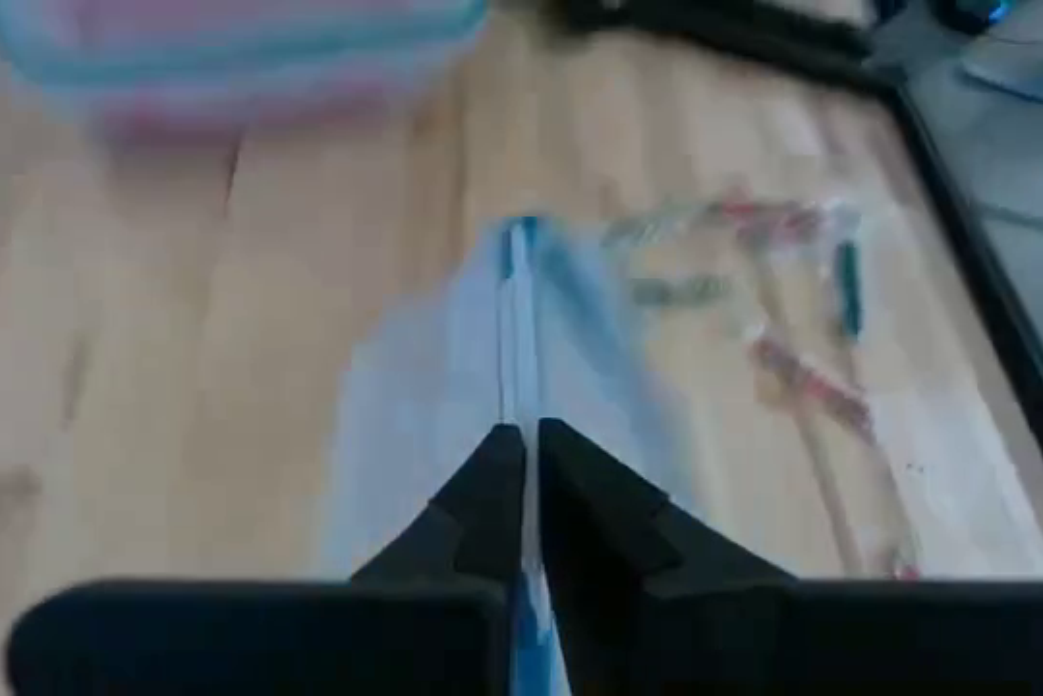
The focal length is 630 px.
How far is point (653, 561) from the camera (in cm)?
6.1
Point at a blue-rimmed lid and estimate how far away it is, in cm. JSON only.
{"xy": [56, 60], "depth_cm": 24.7}
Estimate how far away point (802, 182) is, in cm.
48.4
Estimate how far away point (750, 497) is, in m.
0.34
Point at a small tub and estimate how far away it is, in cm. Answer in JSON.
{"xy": [155, 66], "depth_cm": 26.2}
